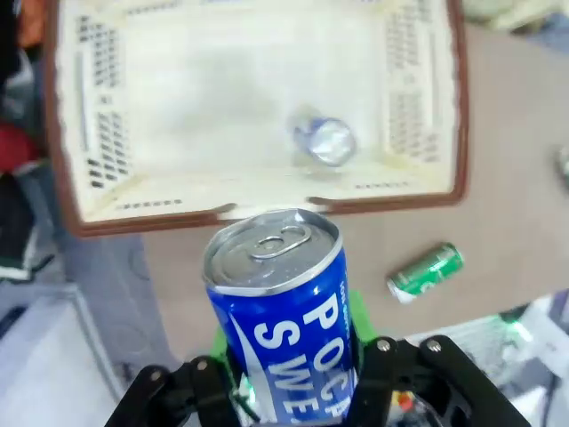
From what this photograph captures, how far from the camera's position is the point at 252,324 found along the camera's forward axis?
0.350 ft

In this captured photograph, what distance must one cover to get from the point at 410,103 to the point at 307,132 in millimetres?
160

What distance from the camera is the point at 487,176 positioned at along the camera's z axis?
552 mm

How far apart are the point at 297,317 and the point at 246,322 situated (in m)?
0.018

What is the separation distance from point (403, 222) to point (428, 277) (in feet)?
0.364

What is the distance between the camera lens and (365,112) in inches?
17.92

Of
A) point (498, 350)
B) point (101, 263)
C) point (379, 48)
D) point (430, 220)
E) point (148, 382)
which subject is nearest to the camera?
point (148, 382)

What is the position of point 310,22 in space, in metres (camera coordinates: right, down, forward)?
(0.046, -0.286, 0.405)

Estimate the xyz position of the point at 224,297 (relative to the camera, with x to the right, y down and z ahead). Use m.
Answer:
(-0.019, 0.027, 0.108)

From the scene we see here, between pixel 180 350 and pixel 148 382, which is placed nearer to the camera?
pixel 148 382

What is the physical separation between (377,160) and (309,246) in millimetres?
380

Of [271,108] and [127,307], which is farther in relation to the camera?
[127,307]

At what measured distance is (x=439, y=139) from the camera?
29.5cm

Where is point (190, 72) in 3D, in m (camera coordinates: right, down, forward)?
(-0.122, -0.204, 0.403)

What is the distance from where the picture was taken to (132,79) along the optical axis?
1.282 feet

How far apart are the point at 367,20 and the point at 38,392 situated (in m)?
1.289

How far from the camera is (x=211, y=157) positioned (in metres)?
0.441

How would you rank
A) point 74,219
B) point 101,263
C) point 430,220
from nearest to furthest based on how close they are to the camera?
1. point 74,219
2. point 430,220
3. point 101,263

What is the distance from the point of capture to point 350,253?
525 millimetres

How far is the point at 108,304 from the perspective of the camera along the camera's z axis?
1.342 meters

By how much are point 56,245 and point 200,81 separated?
124.5 centimetres

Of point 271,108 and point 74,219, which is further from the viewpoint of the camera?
point 271,108

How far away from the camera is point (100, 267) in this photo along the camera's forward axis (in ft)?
4.230
